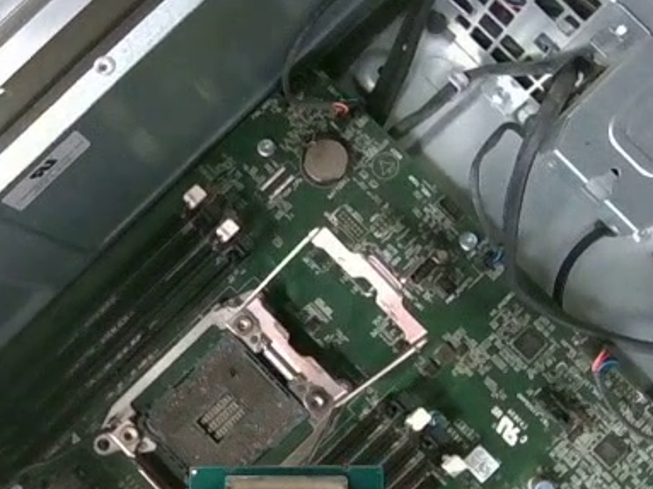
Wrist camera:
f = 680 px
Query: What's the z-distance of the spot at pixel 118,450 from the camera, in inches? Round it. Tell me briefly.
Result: Looking through the camera, the spot at pixel 118,450 is about 11 inches away.
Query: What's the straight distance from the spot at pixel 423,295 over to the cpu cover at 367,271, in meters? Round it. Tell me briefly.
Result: The spot at pixel 423,295 and the cpu cover at 367,271 are 0.03 meters apart.
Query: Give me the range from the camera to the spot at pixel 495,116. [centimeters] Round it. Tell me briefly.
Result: The range from the camera to the spot at pixel 495,116 is 34 centimeters.
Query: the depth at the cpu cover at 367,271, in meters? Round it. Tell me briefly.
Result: The estimated depth of the cpu cover at 367,271 from the camera is 0.31 meters.
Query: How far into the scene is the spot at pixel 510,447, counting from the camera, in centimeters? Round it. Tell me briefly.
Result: The spot at pixel 510,447 sits 31 centimeters from the camera.
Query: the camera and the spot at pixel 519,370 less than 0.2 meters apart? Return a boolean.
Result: false
